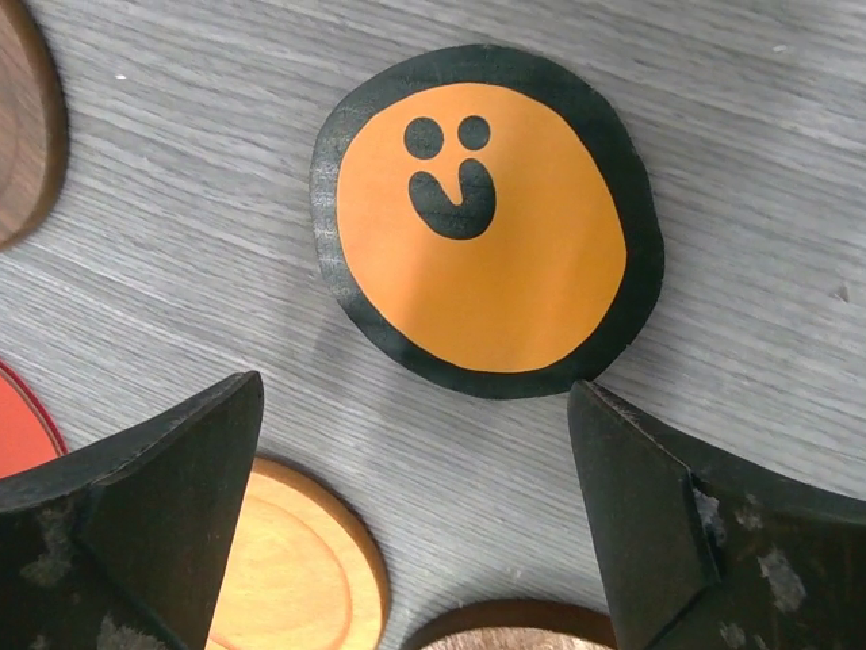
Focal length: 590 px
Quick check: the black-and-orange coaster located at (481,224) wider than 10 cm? no
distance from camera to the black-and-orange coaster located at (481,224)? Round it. ~14 cm
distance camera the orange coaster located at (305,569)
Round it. ~19 cm
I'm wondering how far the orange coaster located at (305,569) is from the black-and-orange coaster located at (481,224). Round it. ~12 cm
